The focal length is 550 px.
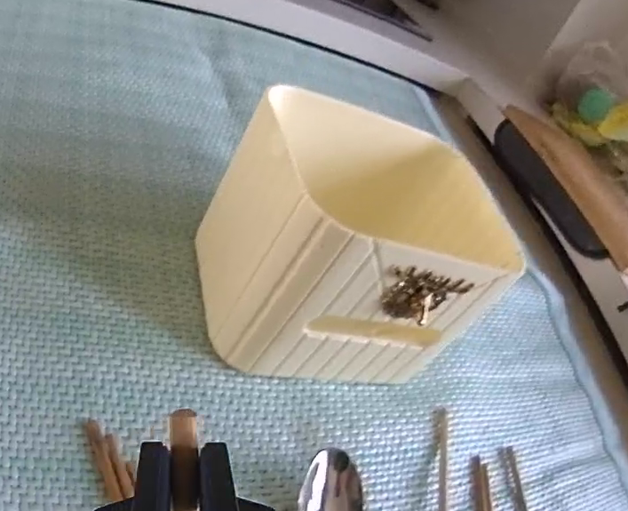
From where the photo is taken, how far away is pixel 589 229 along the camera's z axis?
667 millimetres

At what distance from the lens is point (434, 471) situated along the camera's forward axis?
0.351 meters

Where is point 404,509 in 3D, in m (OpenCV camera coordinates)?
(0.064, 0.156, 0.319)

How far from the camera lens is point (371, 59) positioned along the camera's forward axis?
2.674ft

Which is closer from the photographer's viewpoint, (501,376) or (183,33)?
(501,376)

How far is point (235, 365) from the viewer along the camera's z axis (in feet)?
1.053

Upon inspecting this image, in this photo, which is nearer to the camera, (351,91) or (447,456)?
(447,456)

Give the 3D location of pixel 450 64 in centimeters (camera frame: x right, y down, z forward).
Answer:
(24.2, -32.0, 87.3)

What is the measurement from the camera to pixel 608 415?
0.525 metres

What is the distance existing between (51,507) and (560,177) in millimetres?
732

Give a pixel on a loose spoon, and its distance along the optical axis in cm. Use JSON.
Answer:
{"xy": [331, 507], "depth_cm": 27.4}

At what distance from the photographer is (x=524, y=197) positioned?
78.5cm

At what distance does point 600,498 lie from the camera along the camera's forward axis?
1.400ft

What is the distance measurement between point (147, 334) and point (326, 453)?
12.6 centimetres

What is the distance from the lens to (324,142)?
0.362 m

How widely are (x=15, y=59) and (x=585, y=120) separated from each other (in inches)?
38.72

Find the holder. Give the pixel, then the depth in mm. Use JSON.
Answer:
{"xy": [361, 264], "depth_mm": 268}

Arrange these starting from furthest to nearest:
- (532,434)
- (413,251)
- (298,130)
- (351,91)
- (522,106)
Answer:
1. (522,106)
2. (351,91)
3. (532,434)
4. (298,130)
5. (413,251)

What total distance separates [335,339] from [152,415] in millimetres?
112
